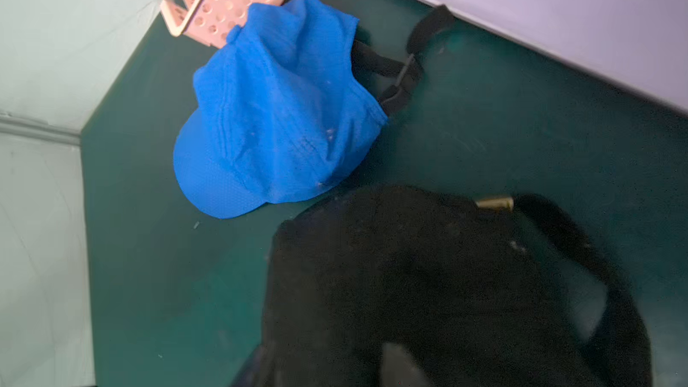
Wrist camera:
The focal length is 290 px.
| jaw tips to the brass buckle at (494, 203) forward along the tool axis | 11.2 cm |
| the back strap at (615, 302) distance along gripper axis | 5.8 cm |
| lateral correction for the brass buckle at (494, 203) | right |
